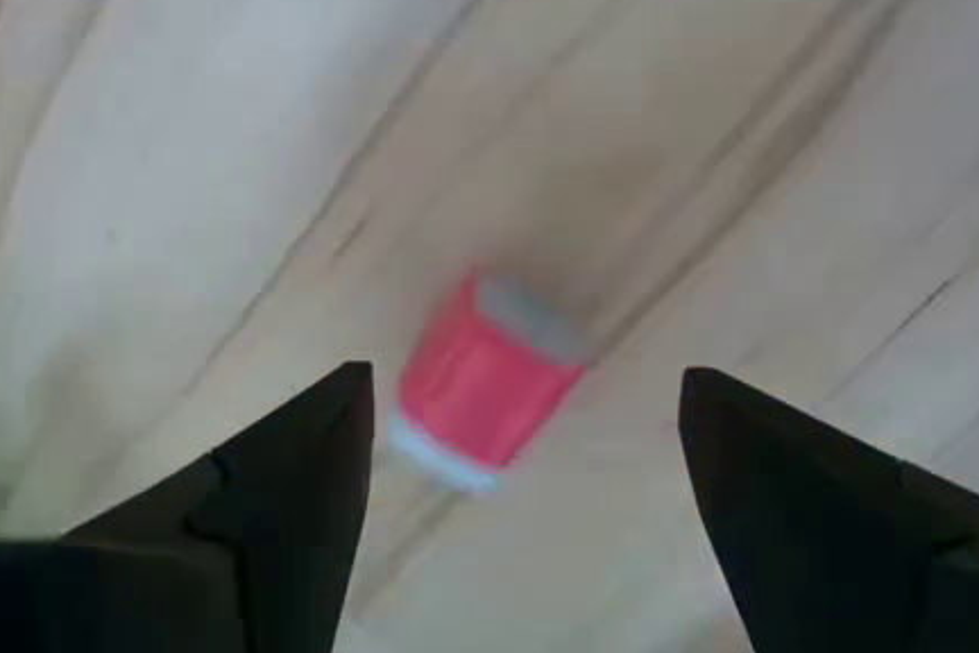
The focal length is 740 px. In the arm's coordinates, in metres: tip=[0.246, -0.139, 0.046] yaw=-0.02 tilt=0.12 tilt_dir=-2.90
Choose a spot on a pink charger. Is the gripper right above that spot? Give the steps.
Pink charger: pixel (497, 363)
Going straight down, the gripper lands at: (537, 252)
Offset right in the image ≈ -0.007 m
Offset up in the image ≈ -0.010 m
Image right, in the arm's axes = (cos(yaw), sin(yaw)) = (cos(-0.02), sin(-0.02)) = (1.000, -0.020)
Image up, in the arm's axes = (-sin(yaw), cos(yaw)) = (0.020, 1.000)
Move = offset right × image right + offset up × image up = -0.007 × (1.000, -0.020) + (-0.010) × (0.020, 1.000) = (-0.007, -0.010) m
Goal = tip + move = (0.246, -0.139) + (-0.007, -0.010) = (0.239, -0.149) m
Length of the move = √((-0.007)² + (-0.010)²) = 0.012 m
Lined up (within 0.02 m)? 0.012 < 0.02, so yes
